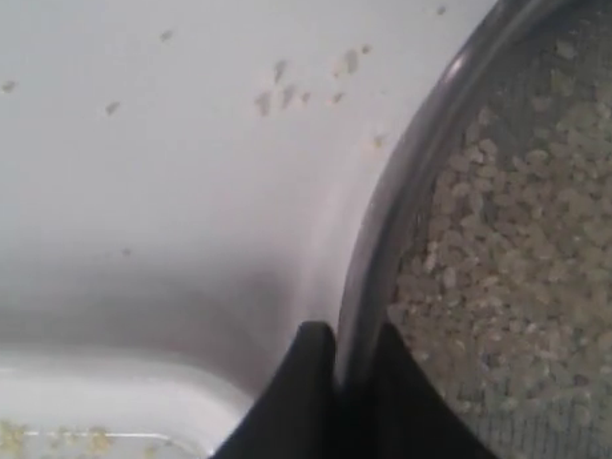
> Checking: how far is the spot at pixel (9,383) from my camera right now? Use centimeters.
13.9
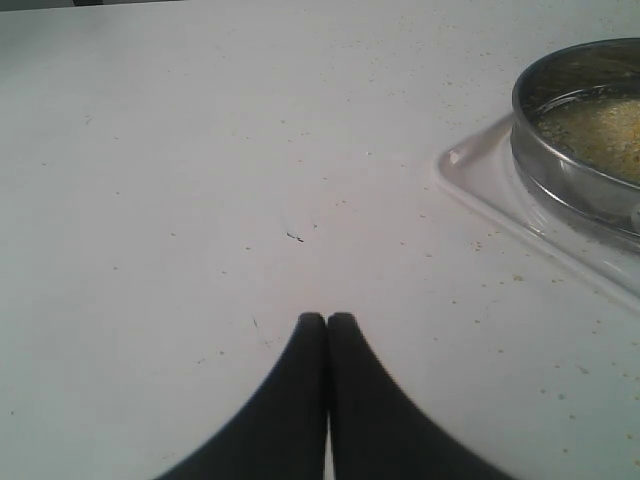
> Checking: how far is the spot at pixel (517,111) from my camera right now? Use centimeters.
33.4
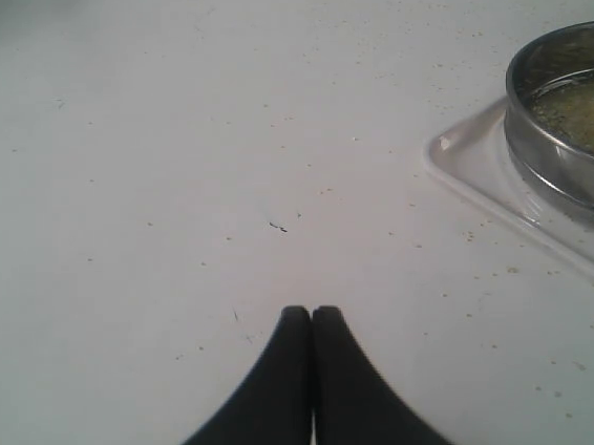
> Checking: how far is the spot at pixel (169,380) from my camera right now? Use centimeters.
26.0
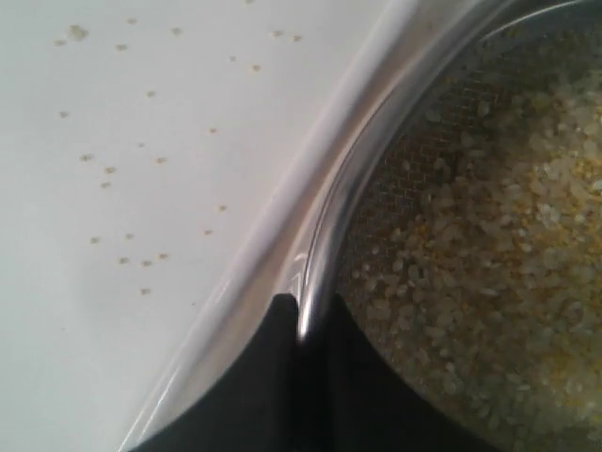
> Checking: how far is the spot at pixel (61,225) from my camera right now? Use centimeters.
13.4
